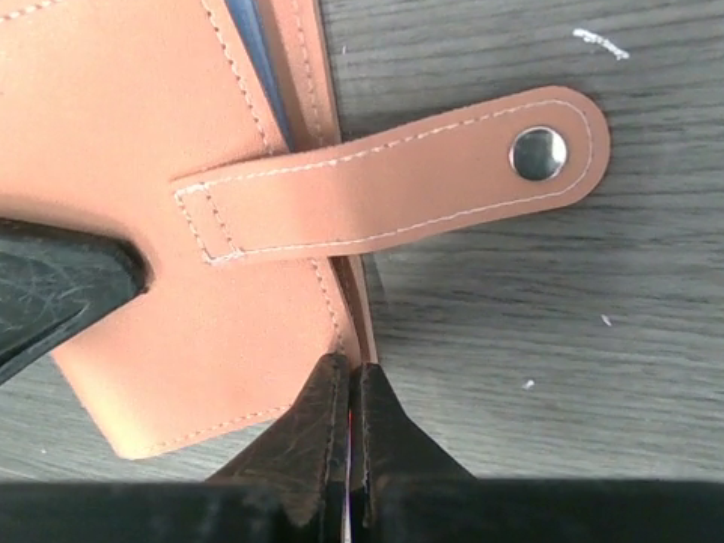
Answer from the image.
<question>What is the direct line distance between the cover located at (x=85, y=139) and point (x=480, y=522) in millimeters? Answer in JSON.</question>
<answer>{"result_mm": 119}</answer>
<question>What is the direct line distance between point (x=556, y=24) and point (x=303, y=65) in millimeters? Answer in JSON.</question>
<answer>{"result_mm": 48}</answer>
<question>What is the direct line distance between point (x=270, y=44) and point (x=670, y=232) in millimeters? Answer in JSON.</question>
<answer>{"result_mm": 82}</answer>
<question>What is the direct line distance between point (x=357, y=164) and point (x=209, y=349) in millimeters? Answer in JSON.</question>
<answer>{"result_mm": 58}</answer>
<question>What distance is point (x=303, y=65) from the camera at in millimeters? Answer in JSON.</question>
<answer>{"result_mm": 129}</answer>
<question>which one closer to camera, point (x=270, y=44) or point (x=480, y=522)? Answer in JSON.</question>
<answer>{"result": "point (x=480, y=522)"}</answer>
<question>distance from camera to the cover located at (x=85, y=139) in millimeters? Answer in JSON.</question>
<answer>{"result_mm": 128}</answer>
